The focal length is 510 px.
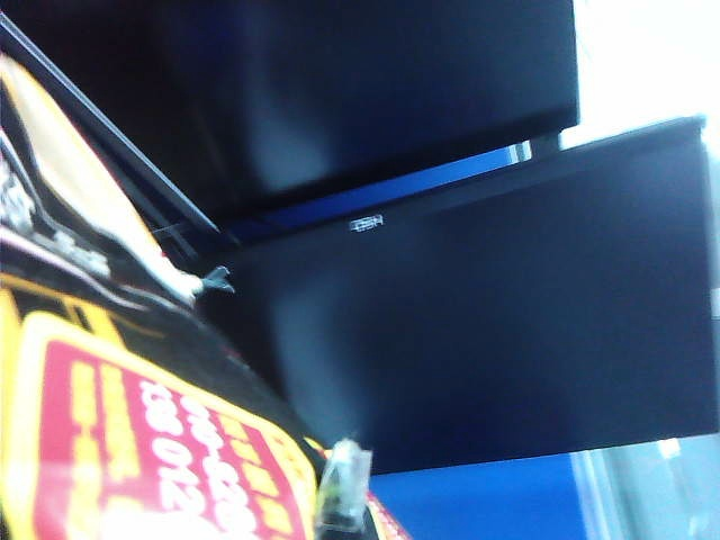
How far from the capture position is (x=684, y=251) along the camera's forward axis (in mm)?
411

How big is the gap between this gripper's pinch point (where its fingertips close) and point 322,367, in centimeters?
44.3

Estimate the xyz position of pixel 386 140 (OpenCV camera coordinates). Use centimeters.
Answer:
(1.7, -10.9, 43.3)

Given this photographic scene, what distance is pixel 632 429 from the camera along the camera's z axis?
51.4cm

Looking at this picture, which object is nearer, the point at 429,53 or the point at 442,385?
the point at 429,53

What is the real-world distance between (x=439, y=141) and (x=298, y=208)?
0.481 feet

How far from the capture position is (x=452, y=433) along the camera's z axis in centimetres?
55.5

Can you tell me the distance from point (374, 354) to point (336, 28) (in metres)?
0.300

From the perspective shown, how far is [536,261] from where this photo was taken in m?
0.436

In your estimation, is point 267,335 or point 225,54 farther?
point 267,335

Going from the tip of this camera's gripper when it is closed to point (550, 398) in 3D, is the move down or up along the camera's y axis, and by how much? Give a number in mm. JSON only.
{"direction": "down", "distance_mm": 92}

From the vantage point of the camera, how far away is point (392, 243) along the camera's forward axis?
45.1cm

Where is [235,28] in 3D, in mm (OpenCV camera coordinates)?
(-90, -164, 352)

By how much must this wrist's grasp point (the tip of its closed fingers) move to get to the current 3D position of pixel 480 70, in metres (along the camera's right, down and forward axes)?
(0.094, -0.184, 0.286)

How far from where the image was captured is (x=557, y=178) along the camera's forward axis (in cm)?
40.0

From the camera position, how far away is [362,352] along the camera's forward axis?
51.5cm

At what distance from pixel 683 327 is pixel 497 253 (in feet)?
0.573

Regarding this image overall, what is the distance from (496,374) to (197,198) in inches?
13.16

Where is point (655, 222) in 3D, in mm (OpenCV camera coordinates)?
(226, -36, 403)

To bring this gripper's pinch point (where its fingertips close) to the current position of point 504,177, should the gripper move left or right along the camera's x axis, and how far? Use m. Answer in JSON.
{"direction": "right", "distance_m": 0.121}

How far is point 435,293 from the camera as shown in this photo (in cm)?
46.7

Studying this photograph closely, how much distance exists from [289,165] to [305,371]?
0.711ft

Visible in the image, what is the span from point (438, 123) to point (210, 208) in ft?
0.757

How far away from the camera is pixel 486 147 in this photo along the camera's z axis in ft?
1.438
